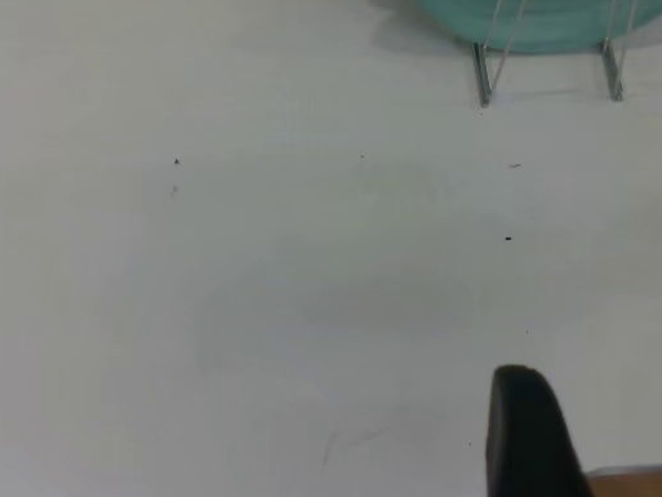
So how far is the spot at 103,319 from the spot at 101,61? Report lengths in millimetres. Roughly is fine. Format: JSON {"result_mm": 192}
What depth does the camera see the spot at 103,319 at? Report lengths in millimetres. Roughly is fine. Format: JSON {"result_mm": 466}
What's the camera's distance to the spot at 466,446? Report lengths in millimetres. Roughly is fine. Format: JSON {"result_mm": 417}
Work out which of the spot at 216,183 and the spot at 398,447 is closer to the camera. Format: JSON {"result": "spot at 398,447"}
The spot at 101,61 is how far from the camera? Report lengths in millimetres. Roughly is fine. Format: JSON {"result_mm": 551}
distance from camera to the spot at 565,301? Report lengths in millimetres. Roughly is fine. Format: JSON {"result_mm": 448}
